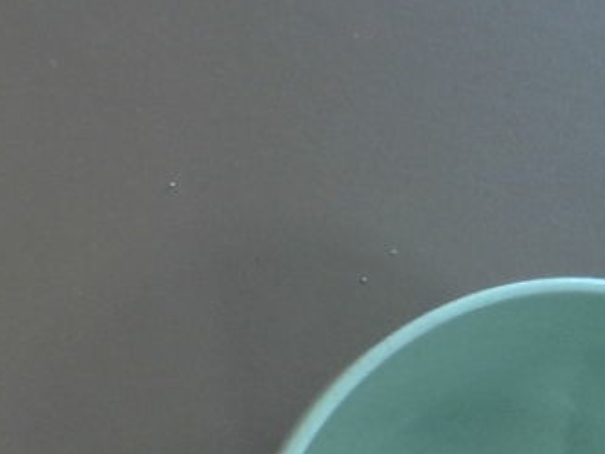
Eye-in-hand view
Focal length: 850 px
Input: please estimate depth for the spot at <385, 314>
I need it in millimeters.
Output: 217 millimeters
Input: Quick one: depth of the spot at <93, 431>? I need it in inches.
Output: 7.8 inches
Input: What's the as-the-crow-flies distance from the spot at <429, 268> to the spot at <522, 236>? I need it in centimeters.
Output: 2.7 centimeters
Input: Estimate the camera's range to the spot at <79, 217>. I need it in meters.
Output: 0.202 meters
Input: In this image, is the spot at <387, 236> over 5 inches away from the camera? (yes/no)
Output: yes
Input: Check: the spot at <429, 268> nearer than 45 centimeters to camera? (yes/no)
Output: yes
